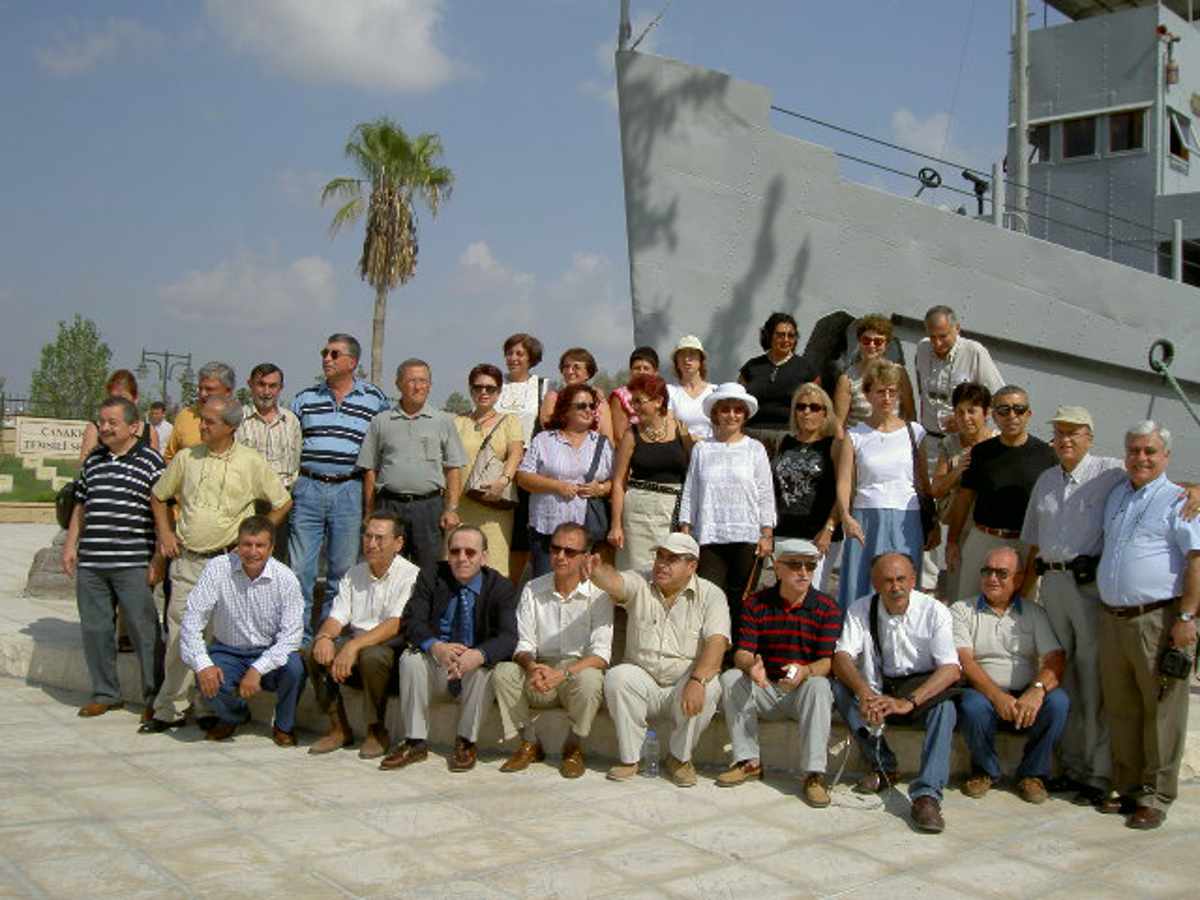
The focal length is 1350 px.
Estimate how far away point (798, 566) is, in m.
6.277
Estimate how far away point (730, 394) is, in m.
6.925
